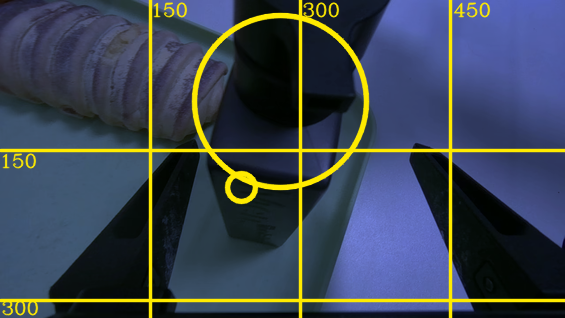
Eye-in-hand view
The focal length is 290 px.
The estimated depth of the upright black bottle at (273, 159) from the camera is 7.2 cm.
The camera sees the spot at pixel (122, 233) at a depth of 7.6 cm.
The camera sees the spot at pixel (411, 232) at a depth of 17.7 cm.
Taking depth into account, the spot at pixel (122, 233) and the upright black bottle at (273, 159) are 4.6 cm apart.
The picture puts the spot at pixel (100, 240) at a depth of 7.2 cm.
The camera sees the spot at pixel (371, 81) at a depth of 22.7 cm.
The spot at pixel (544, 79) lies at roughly 25.1 cm from the camera.
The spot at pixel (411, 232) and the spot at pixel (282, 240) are 8.8 cm apart.
